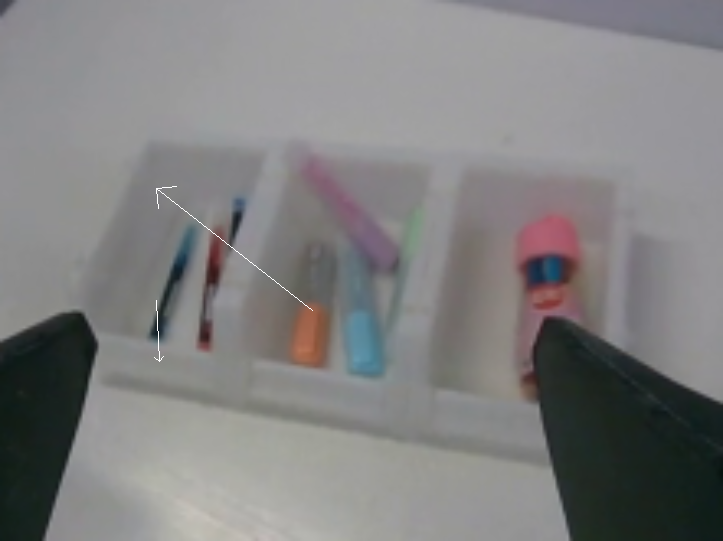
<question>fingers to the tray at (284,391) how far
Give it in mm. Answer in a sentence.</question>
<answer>The gap from the gripper tips to the tray at (284,391) is around 361 mm.</answer>
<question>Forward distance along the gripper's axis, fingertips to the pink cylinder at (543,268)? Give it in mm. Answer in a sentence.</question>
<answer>In the pointing direction, the distance still to close between the jaws and the pink cylinder at (543,268) is 230 mm.</answer>
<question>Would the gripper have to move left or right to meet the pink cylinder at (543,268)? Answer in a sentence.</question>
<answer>Relative to the end effector, the pink cylinder at (543,268) falls on the right.</answer>
